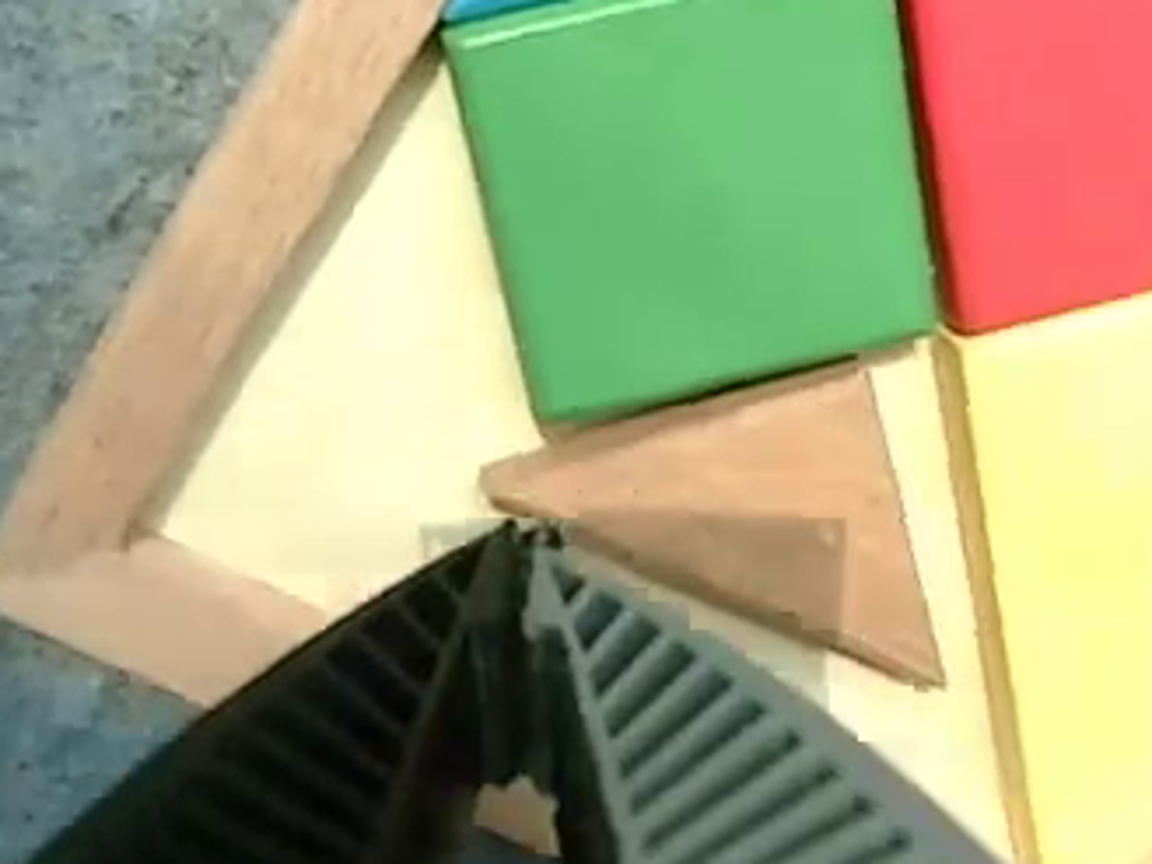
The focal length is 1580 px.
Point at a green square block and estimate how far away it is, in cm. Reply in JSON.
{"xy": [691, 141], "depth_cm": 12.7}
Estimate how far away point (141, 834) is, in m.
0.094
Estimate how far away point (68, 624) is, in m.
0.135
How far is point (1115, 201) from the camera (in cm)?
13.4
